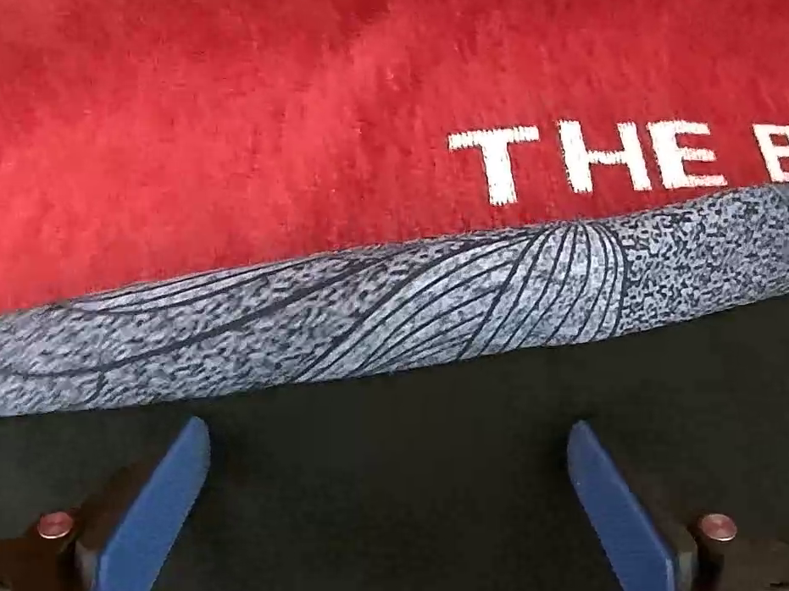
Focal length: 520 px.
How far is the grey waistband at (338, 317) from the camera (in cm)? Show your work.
Physical size ≈ 2.8 cm
Edges: (328, 253), (348, 376)
Size in pixels = √((348 - 328)² + (376 - 253)²) = 125 px
Distance = focal length × physical size / size in pixels = 520 × 2.8 / 125 = 11.6 cm
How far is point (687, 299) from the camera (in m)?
0.115
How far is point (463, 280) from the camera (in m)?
0.110
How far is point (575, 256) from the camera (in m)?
0.110
